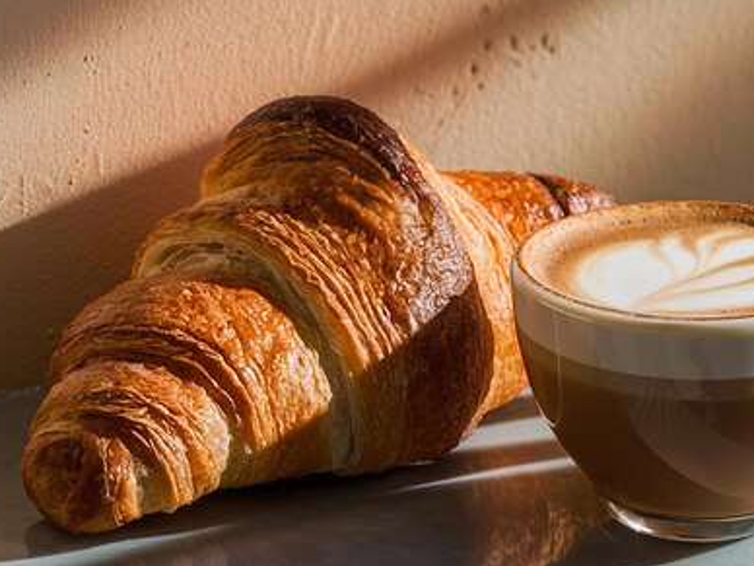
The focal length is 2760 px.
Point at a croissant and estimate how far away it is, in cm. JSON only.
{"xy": [290, 319], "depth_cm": 68.4}
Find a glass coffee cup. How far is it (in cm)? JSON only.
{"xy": [718, 356], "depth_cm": 62.8}
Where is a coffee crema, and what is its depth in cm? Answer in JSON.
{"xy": [702, 261], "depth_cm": 67.1}
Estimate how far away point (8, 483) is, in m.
0.707
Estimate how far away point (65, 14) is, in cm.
73.2
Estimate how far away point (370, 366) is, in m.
0.680
